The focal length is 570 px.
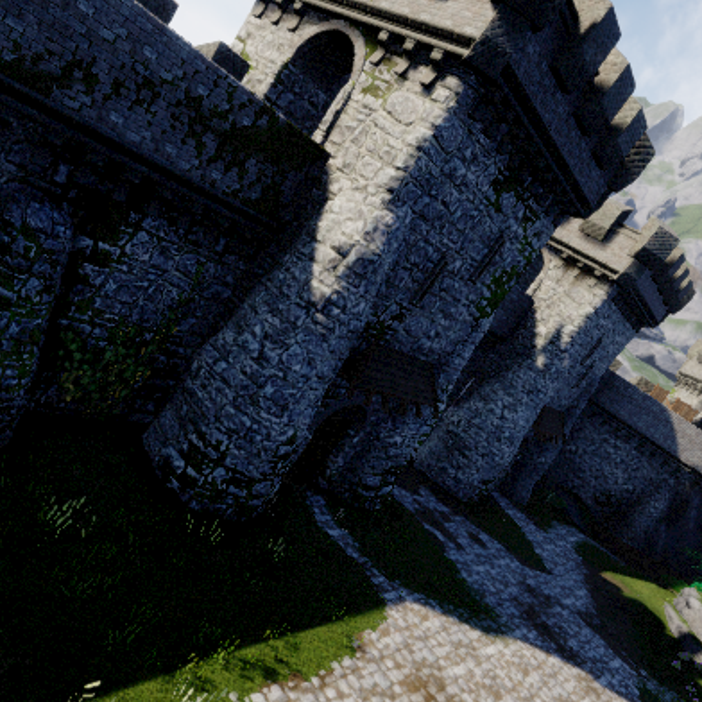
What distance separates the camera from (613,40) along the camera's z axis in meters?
15.6

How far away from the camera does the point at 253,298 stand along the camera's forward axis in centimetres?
1630

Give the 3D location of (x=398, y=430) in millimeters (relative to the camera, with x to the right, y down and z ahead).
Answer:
(1711, 3050, 22706)

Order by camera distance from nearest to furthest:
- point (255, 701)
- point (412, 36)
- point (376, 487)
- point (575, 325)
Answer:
point (255, 701) < point (412, 36) < point (376, 487) < point (575, 325)

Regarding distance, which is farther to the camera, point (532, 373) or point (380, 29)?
point (532, 373)

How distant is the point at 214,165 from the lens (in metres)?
13.9

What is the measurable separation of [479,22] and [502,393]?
2177 cm

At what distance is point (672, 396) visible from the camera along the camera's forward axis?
5286cm

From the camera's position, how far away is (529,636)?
22396 millimetres

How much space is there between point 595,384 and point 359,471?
2248cm

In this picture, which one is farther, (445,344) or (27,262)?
(445,344)

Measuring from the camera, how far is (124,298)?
49.0 ft

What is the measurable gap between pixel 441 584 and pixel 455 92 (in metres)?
16.9

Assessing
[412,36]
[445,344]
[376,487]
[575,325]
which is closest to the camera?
[412,36]

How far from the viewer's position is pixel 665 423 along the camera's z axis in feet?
148

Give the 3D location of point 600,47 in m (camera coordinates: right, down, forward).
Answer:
(6.34, -7.86, 15.40)

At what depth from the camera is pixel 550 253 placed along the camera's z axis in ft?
108

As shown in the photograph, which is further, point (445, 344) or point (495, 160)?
point (445, 344)

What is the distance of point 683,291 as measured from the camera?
35888 mm

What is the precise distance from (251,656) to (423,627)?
24.2ft

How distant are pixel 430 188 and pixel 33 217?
10.1m

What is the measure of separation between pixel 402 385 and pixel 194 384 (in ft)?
23.7

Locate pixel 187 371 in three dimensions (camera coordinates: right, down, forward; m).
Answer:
(-5.32, 0.64, 17.93)
